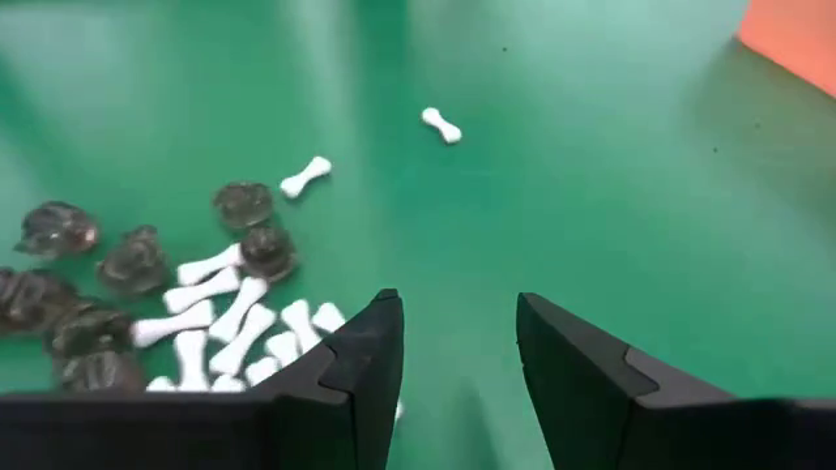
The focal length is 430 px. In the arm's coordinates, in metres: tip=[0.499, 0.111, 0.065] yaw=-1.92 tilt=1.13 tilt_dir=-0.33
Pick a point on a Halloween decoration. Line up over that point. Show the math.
Halloween decoration: at (242, 313)
Going straight down, the gripper lands at: (457, 382)
Gap right in the picture ≈ -0.074 m
Gap up in the picture ≈ 0.020 m
Picture right, in the arm's axes = (cos(yaw), sin(yaw)) = (cos(-1.92), sin(-1.92)) = (-0.342, -0.940)
Picture up, in the arm's axes = (-sin(yaw), cos(yaw)) = (0.940, -0.342)
Move = gap right × picture right + gap up × picture up = -0.074 × (-0.342, -0.940) + 0.020 × (0.940, -0.342) = (0.044, 0.063) m
New position = tip + move = (0.499, 0.111) + (0.044, 0.063) = (0.543, 0.174) m
Length of the move = √(0.044² + 0.063²) = 0.077 m
Lined up to begin with (within 0.02 m)? 0.077 ≥ 0.02, so no
